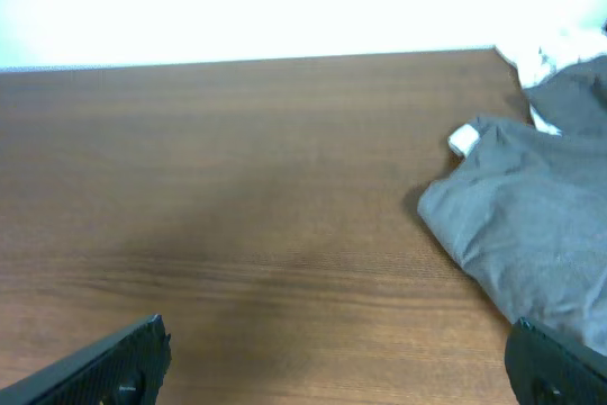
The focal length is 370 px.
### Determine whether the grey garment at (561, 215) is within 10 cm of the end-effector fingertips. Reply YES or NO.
NO.

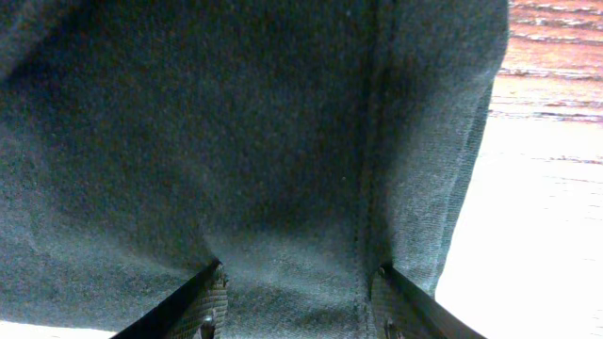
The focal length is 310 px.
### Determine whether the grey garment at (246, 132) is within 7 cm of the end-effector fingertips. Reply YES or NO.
YES.

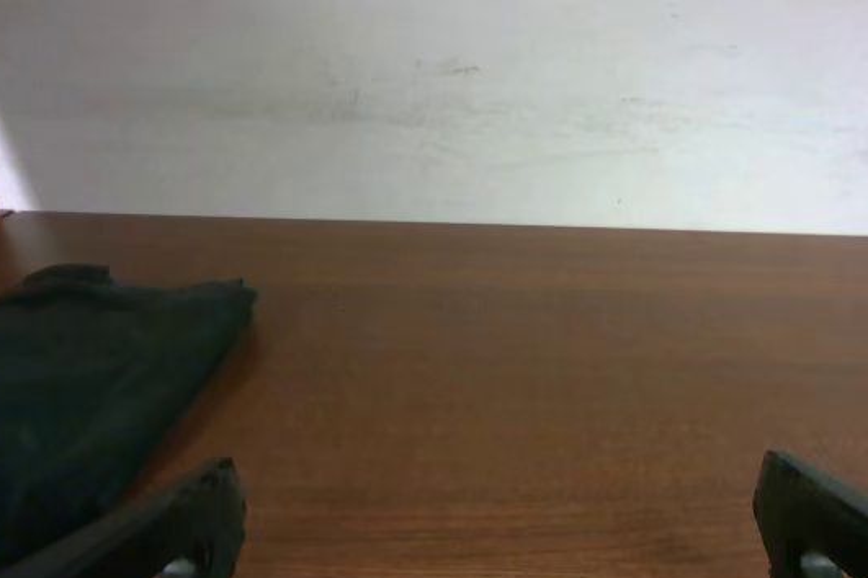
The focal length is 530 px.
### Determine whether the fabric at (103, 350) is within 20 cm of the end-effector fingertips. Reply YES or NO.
NO.

